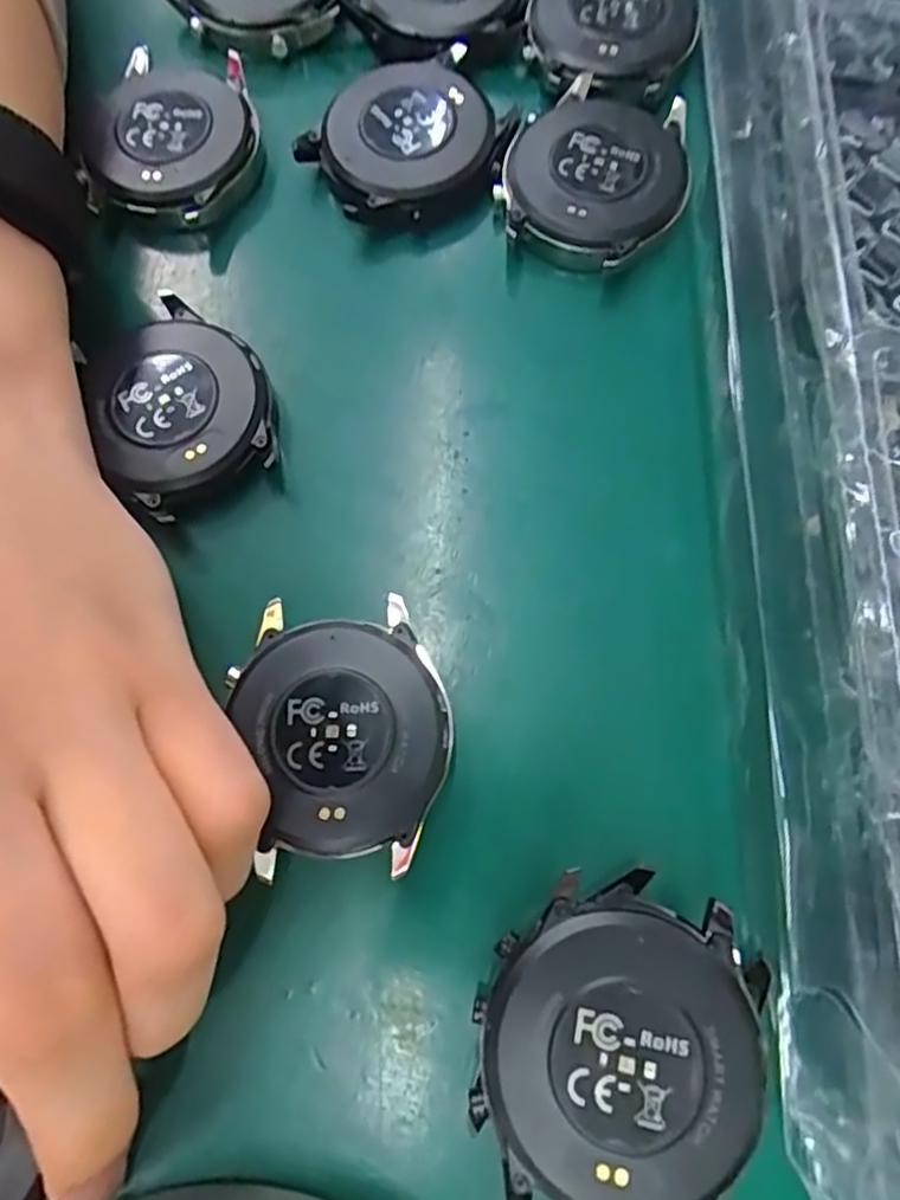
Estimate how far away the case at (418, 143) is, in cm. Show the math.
Edge pixels: (470, 81), (345, 214)
Real span ≈ 4.7 cm
Apparent span = √((470 - 345)² + (214 - 81)²) = 183 px
Focal length ≈ 740 px
Distance from the camera = focal length × real span / apparent span = 740 × 4.7 / 183 = 19.0 cm
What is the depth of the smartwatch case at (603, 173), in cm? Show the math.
Edge pixels: (588, 73), (588, 271)
Real span ≈ 4.9 cm
Apparent span = 271 - 73 = 198 px
Distance from the camera = focal length × real span / apparent span = 740 × 4.9 / 198 = 18.3 cm
